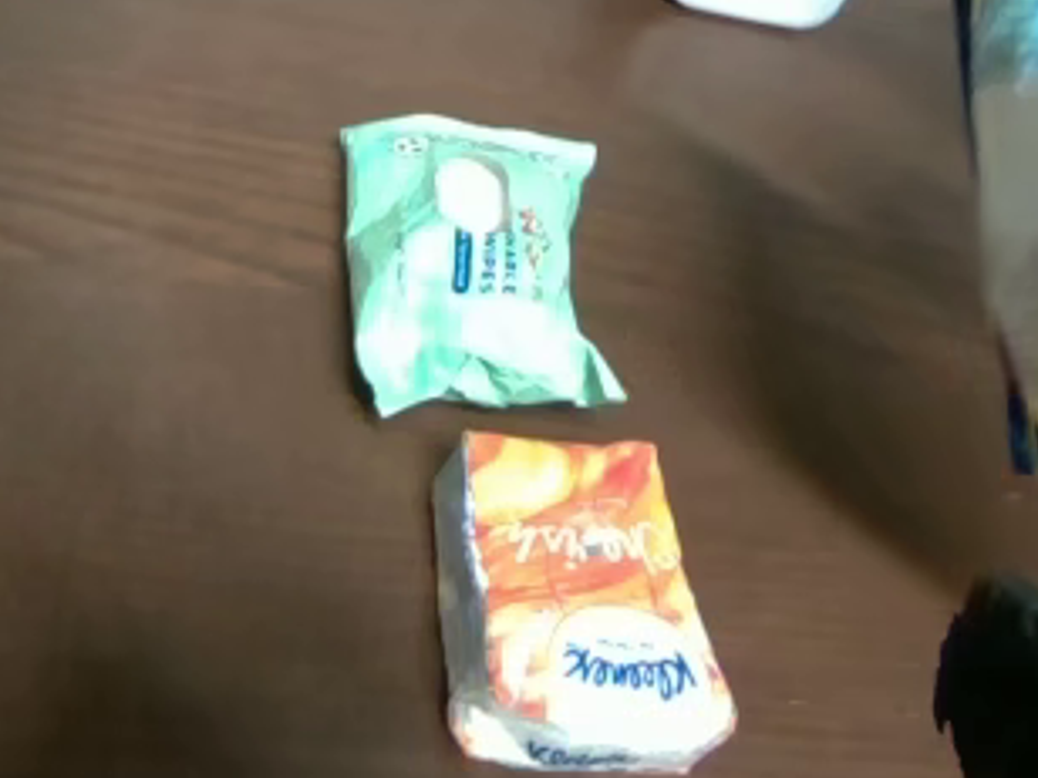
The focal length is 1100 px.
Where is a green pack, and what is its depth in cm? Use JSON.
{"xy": [463, 193], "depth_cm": 31.7}
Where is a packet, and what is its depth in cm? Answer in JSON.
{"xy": [591, 688], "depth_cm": 22.5}
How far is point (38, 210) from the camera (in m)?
0.32
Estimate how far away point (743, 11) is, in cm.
49.8
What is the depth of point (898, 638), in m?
0.28
